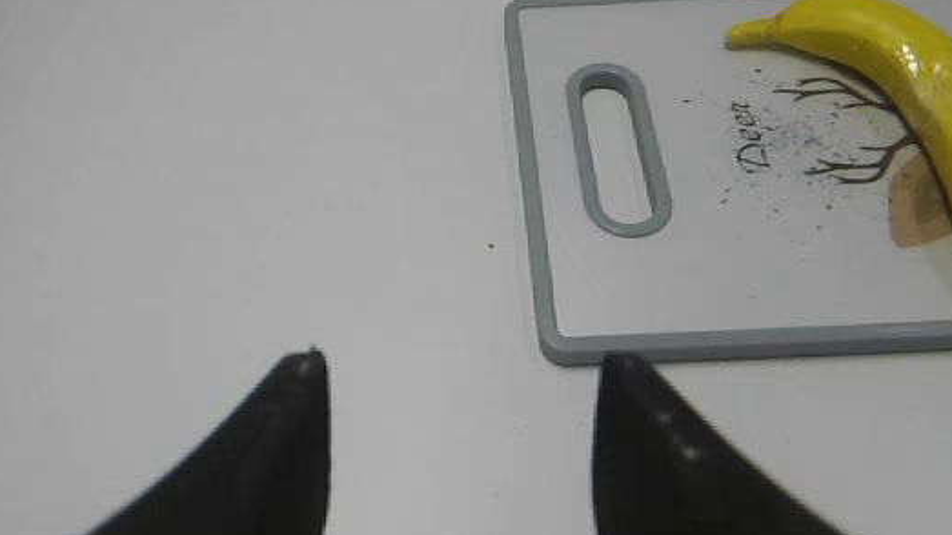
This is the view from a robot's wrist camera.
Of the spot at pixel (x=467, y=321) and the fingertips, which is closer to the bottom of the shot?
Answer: the fingertips
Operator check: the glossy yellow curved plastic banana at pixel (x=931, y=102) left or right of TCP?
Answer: right
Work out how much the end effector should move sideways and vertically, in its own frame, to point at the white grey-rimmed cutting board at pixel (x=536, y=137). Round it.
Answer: right 4 centimeters / down 6 centimeters
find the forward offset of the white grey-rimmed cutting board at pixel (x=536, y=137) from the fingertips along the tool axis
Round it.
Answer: 32 centimeters
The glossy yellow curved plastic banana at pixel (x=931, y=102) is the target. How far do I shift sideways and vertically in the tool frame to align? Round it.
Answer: right 22 centimeters / down 4 centimeters
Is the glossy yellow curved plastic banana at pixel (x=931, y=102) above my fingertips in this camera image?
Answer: yes
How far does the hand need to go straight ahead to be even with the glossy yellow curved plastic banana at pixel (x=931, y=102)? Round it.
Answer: 30 centimeters
